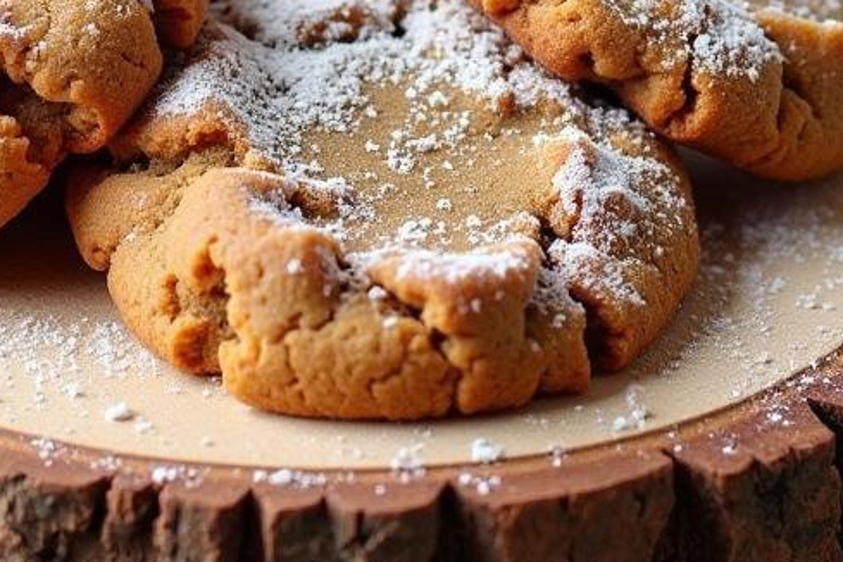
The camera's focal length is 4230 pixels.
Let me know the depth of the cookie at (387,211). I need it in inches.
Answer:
18.9 inches.
